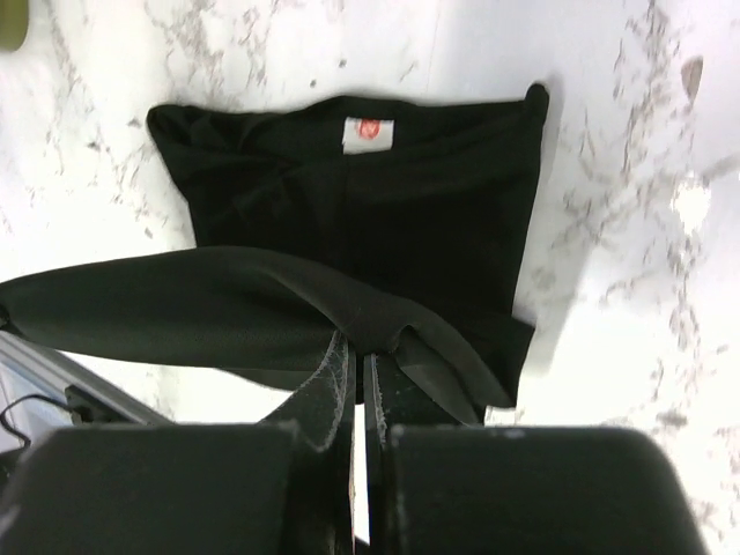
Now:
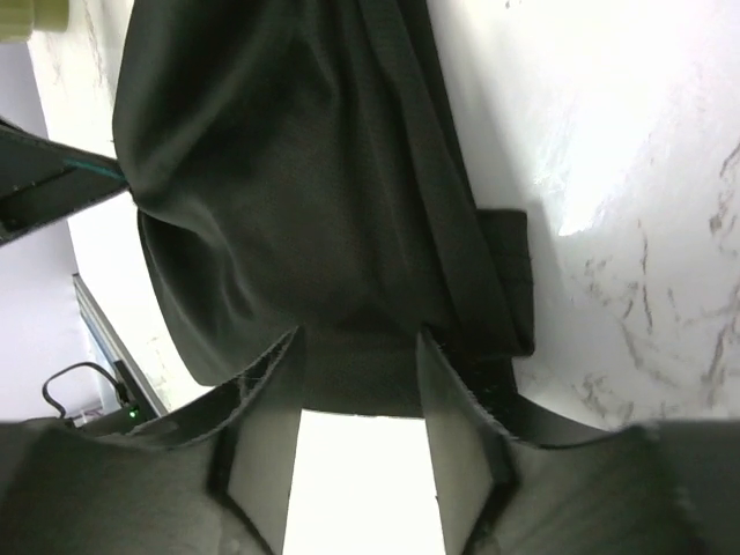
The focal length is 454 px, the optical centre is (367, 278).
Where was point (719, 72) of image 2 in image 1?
[607, 24]
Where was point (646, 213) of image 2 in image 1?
[584, 95]
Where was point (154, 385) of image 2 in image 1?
[132, 389]
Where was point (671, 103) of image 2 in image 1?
[588, 40]
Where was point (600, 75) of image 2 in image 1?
[553, 31]
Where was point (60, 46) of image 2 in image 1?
out of view
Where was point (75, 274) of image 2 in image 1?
out of view
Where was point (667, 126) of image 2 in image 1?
[588, 51]
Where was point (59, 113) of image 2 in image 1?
out of view
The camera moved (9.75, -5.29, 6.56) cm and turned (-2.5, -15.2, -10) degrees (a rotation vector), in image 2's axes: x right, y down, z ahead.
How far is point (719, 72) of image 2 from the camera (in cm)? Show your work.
Match in image 1: (607, 24)
Lens distortion: small
Corrected for the turn = (607, 24) rotated by (2.5, 15.2, 10) degrees = (860, 5)
Parallax in x = 860 - 719 = 141 px
Pixels from centre = 860 - 367 = 493 px
Depth = (focal length · move right - pixels from centre · move ahead) / parallax = (454 · 9.75 - 493 · 6.56) / 141 = (4426.5 - 3234.08) / 141 = 1192.42 / 141 = 8.5 cm
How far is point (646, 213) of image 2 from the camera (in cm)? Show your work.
Match in image 1: (584, 95)
Lens distortion: small
Corrected for the turn = (584, 95) rotated by (2.5, 15.2, 10) degrees = (805, 93)
Parallax in x = 805 - 646 = 159 px
Pixels from centre = 805 - 367 = 438 px
Depth = (focal length · move right - pixels from centre · move ahead) / parallax = (454 · 9.75 - 438 · 6.56) / 159 = (4426.5 - 2873.28) / 159 = 1553.22 / 159 = 9.8 cm
